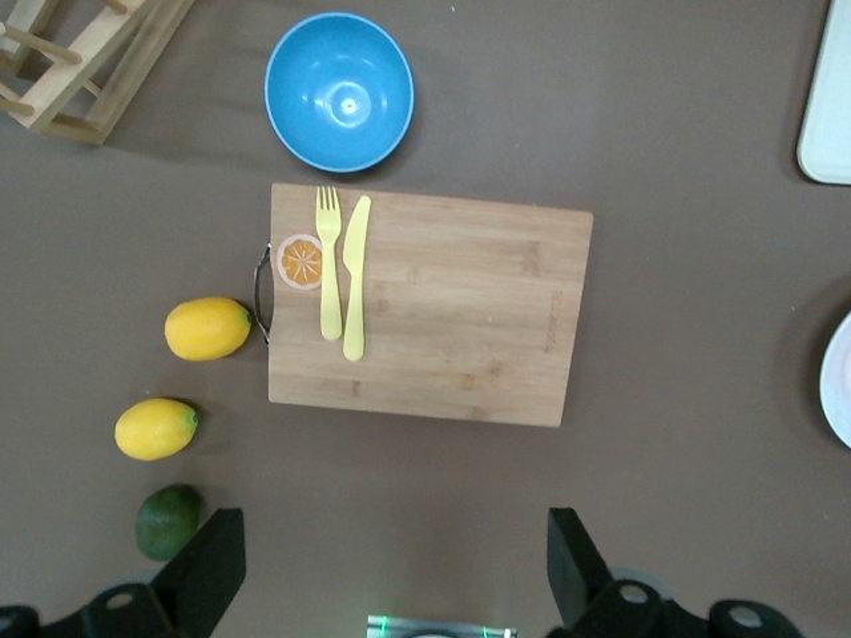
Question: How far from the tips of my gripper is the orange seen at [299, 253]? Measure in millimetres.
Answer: 414 millimetres from the fingertips.

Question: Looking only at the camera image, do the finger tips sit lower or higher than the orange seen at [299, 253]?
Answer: The finger tips are lower in the camera image.

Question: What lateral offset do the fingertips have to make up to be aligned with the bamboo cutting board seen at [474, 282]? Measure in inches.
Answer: Looks like 2.2 inches right.

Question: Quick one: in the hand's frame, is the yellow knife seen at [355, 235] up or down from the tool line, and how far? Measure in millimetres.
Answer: Move the gripper 121 millimetres up.

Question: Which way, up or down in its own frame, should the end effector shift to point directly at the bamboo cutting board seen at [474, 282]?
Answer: You'd move up.

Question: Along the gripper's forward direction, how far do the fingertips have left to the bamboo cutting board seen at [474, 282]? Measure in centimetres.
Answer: 38.7 centimetres more.

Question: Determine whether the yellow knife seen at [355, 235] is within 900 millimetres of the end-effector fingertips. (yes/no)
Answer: yes

